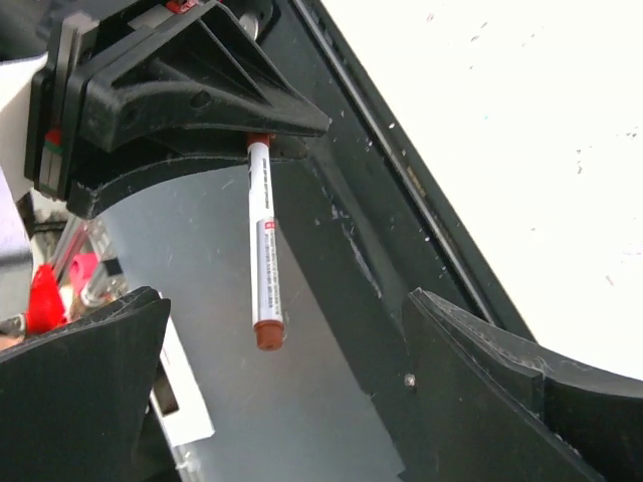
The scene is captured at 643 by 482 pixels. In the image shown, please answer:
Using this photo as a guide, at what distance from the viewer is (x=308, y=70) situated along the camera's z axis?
0.378 meters

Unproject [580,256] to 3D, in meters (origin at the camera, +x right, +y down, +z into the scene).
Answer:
(0.153, 0.009, 0.268)

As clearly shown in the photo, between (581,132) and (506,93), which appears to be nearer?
(581,132)

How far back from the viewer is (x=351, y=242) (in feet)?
1.237

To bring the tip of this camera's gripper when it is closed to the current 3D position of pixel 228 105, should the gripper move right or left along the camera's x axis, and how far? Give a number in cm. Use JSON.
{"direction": "left", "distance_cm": 2.5}

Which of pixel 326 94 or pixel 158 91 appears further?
pixel 326 94

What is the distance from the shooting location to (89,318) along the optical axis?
10.5 cm

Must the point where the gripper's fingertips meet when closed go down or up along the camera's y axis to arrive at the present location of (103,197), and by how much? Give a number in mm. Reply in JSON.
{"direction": "up", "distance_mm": 35}

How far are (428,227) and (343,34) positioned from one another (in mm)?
169

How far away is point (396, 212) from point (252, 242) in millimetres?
198

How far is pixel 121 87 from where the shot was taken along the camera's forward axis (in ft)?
0.434

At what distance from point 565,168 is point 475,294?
4.01 inches

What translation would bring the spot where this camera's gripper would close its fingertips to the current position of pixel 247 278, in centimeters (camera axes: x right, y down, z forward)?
(-6.9, 2.4, 33.2)

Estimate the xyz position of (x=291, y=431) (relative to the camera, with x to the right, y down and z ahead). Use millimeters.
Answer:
(-33, 208, 474)

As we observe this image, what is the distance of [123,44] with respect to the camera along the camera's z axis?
14.5cm

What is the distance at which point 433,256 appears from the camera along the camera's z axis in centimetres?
33.1

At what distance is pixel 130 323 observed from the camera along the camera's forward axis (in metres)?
0.111

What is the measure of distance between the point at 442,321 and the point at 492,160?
0.210 meters

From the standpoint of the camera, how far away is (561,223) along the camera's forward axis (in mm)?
272

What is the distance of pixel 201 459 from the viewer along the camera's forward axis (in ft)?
2.048

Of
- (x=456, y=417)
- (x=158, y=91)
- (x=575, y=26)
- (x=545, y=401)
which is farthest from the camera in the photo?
(x=575, y=26)

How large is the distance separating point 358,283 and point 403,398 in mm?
102

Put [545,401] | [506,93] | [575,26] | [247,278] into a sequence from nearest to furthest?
[545,401]
[575,26]
[506,93]
[247,278]

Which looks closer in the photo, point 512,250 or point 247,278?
point 512,250

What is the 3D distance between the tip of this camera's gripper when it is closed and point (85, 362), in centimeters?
7.2

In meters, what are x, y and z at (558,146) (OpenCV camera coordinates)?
(0.139, -0.056, 0.265)

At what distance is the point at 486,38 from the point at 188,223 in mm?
393
